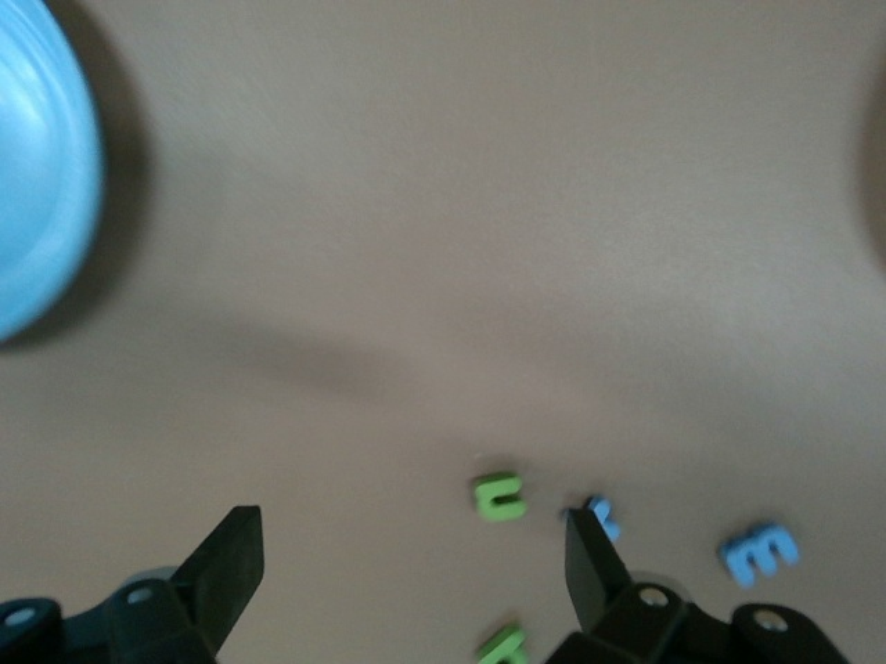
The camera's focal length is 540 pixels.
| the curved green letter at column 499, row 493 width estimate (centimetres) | 2.6 |
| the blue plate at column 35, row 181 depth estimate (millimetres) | 251 |
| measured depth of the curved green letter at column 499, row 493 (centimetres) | 29.0 |
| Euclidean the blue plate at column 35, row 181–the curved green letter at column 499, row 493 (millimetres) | 276 |
